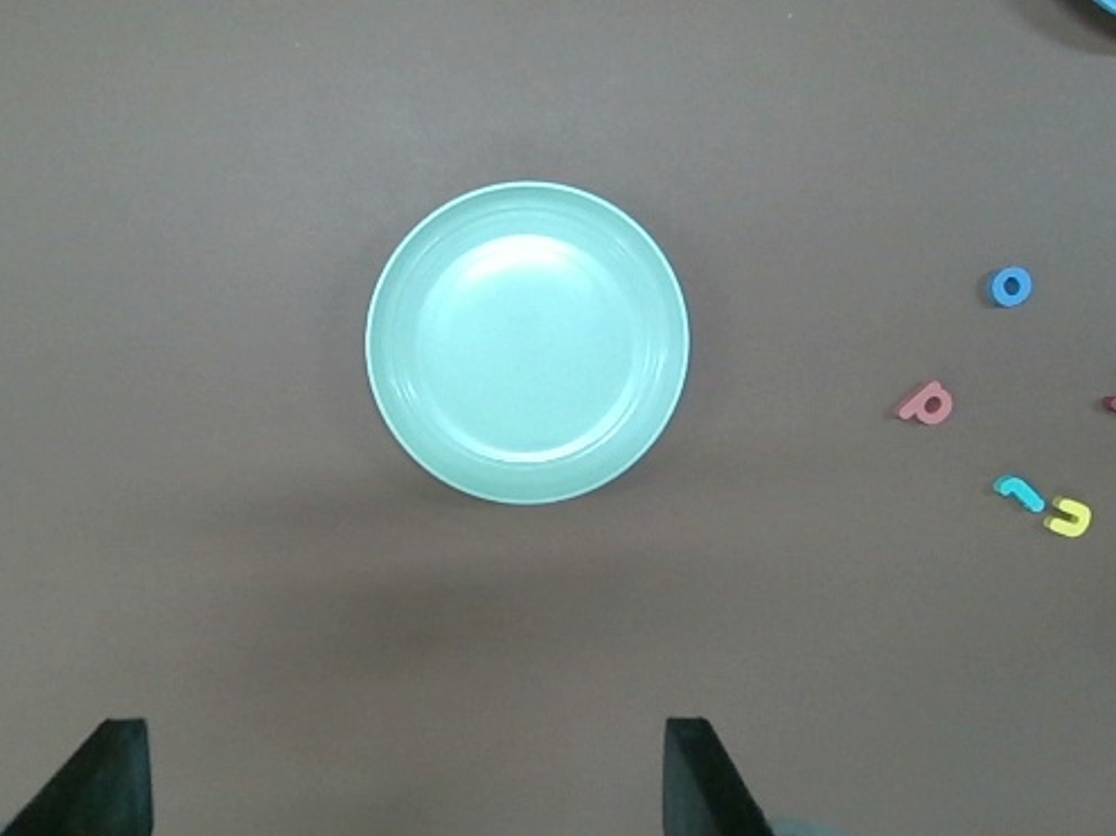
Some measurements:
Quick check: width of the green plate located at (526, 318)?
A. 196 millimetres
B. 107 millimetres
A
